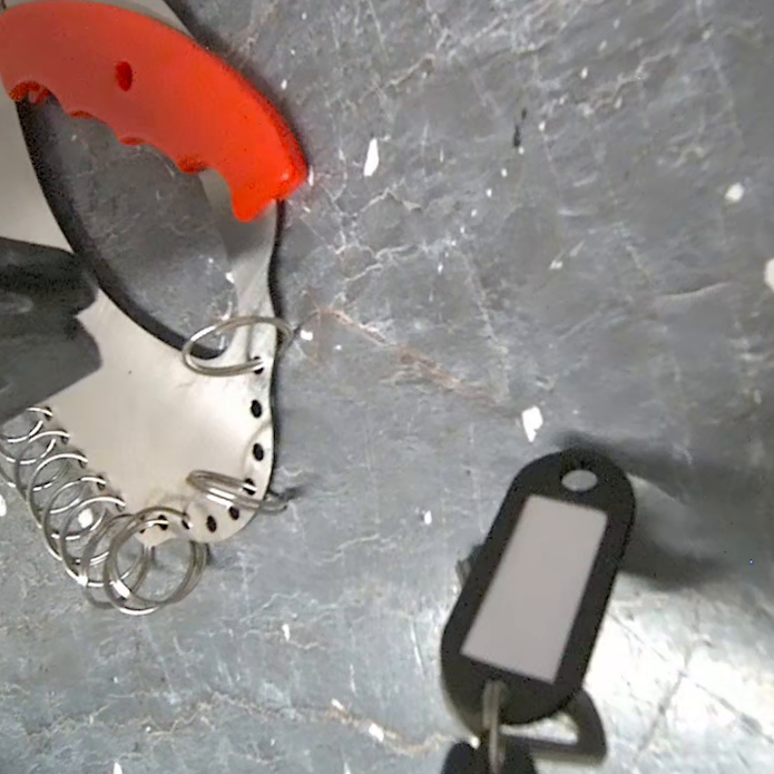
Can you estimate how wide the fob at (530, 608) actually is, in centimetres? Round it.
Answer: about 2 centimetres
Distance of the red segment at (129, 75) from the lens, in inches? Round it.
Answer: about 7 inches
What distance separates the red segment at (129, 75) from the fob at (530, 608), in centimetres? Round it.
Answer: about 16 centimetres
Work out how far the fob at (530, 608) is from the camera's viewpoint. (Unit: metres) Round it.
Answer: about 0.11 metres
